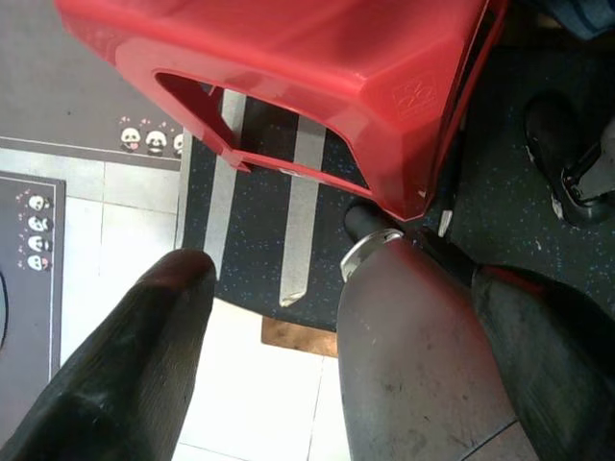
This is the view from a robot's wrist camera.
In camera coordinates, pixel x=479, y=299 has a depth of 9.6 centimetres.
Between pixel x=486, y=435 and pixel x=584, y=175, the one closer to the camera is pixel x=486, y=435.
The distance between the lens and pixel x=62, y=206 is 87.8 centimetres.
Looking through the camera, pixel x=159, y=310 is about 6.7 centimetres away.
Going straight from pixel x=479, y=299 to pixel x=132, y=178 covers 84.9 centimetres.
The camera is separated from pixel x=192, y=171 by 68.5 centimetres.
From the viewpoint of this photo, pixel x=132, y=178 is 82.4 centimetres away.
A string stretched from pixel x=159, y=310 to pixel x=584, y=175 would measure 58.9 centimetres.
